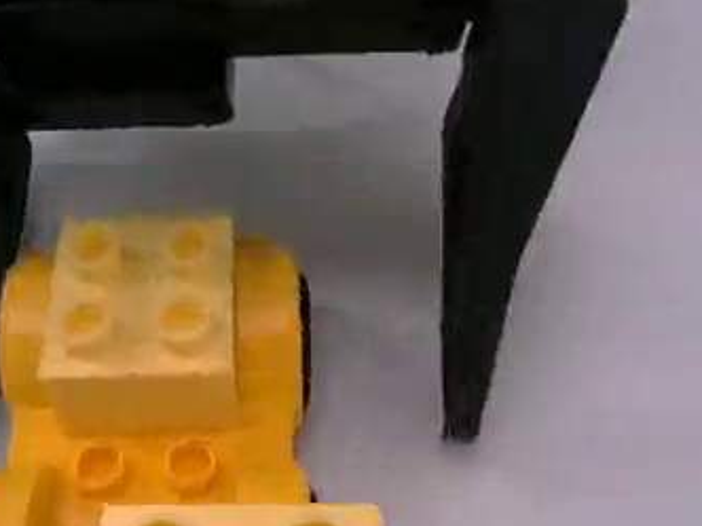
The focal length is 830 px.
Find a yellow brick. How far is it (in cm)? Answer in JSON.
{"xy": [138, 345], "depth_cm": 14.2}
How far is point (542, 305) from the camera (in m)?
0.190
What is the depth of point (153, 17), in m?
0.156
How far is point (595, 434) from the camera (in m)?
0.170
